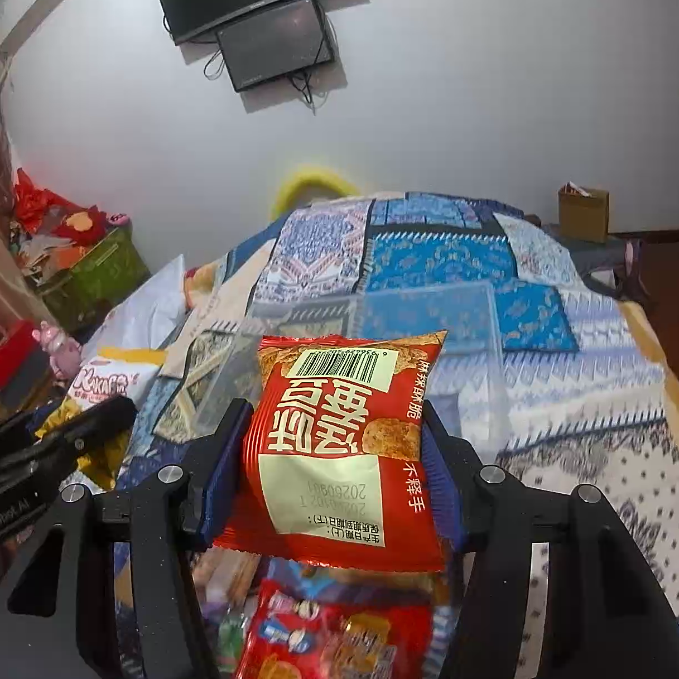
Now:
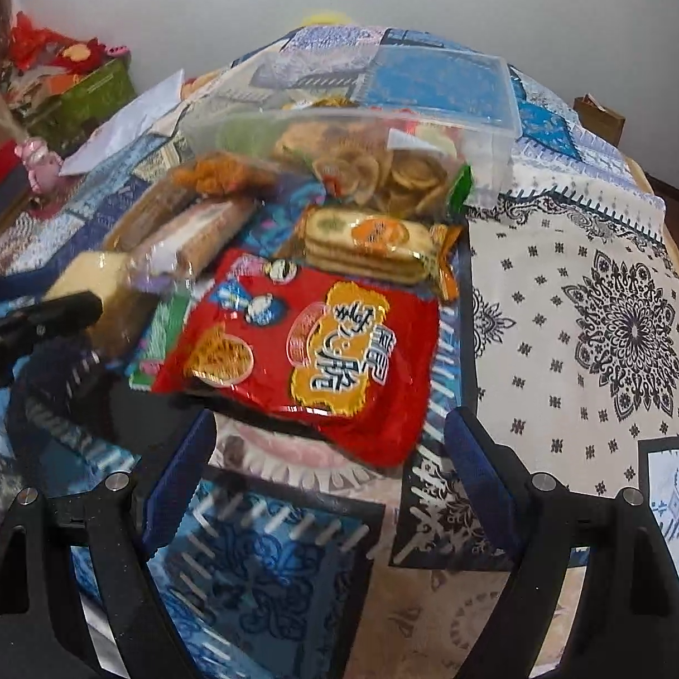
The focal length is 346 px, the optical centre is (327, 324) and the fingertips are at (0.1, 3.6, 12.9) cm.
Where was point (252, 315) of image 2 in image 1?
[293, 646]
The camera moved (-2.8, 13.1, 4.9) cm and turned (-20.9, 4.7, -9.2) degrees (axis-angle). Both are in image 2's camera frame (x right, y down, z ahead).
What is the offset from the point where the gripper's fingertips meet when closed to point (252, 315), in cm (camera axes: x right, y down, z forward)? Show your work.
Match in image 1: (293, 646)
Lens distortion: too large to triangulate
Depth ≈ 14.8 cm
Right of the camera = (x - centre x) · depth / focal length = (252 - 327) · 14.8 / 346 = -3.2 cm
Down from the camera = (y - centre y) · depth / focal length = (315 - 324) · 14.8 / 346 = -0.4 cm
From the fingertips = (right, down, depth) - fingertips = (-3.2, -0.4, 14.8) - (0.1, 3.6, 12.9) = (-3.3, -4.0, 1.9) cm
Between the fingers? no
